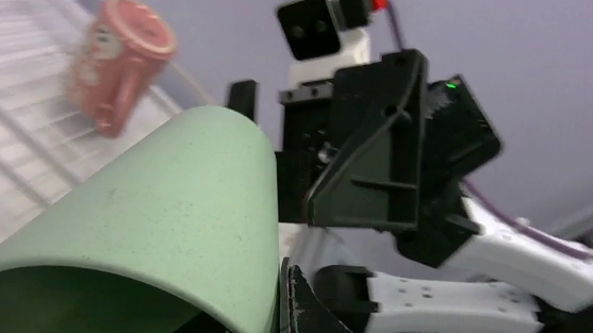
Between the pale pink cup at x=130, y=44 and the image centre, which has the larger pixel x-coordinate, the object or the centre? The centre
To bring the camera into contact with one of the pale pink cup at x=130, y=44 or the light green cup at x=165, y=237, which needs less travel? The light green cup
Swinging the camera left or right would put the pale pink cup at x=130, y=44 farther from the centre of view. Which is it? Right
